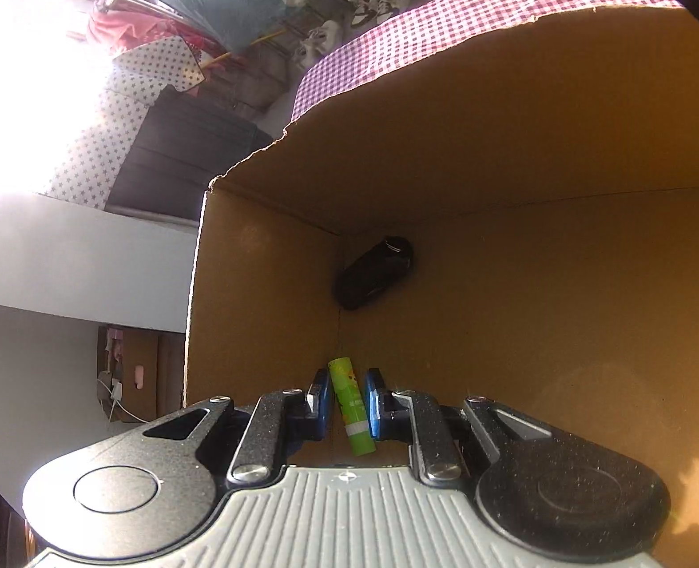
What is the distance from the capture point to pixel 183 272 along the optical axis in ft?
2.69

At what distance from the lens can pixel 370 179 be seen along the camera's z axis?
153mm

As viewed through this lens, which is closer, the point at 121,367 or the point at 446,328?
the point at 446,328

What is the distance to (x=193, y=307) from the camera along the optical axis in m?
0.15

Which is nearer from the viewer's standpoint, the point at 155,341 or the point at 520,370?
the point at 520,370

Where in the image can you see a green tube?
(351, 408)

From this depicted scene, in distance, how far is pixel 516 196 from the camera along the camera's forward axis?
147 millimetres

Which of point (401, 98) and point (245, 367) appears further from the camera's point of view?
point (245, 367)

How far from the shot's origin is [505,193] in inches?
5.77

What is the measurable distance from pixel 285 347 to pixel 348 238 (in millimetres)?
85

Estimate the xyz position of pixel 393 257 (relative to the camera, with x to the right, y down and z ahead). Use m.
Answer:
(0.025, -0.015, 0.187)

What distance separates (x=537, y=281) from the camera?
0.470ft

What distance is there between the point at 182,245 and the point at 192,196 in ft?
0.64

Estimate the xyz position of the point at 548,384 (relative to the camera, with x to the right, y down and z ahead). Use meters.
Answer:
(0.092, 0.046, 0.130)

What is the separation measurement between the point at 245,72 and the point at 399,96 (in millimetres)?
1677

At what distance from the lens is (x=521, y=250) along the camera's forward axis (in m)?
0.15

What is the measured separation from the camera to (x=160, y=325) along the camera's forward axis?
0.76 metres

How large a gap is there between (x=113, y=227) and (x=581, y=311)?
2.958 feet
